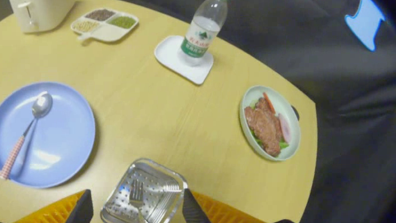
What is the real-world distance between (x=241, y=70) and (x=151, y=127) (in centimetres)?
32.5

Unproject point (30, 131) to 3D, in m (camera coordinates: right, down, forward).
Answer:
(-0.294, 0.040, 0.234)

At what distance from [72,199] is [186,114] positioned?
0.977 feet

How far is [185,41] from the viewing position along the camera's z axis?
0.40 metres

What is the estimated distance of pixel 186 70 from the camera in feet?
1.43

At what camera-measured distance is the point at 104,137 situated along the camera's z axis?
296 millimetres

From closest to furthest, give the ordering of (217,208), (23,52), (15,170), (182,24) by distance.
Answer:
1. (217,208)
2. (15,170)
3. (23,52)
4. (182,24)

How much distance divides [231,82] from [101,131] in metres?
0.34

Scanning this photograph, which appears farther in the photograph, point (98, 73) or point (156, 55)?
point (156, 55)

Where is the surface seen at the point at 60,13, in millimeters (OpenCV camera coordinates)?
(-343, -326, 344)

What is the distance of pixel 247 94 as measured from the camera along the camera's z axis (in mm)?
445

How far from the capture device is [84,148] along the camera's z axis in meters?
0.26

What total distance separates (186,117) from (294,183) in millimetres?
349

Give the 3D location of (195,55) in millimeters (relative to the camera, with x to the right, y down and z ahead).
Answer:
(0, -145, 416)

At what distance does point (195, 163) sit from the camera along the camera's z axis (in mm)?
340

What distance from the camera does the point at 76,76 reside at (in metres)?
0.33

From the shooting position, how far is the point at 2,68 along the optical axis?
256 mm

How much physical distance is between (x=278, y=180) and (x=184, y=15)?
0.64 meters

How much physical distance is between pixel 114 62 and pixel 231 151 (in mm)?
337

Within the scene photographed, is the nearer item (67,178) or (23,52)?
(67,178)

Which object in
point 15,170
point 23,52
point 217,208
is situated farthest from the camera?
point 23,52

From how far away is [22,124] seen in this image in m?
0.23
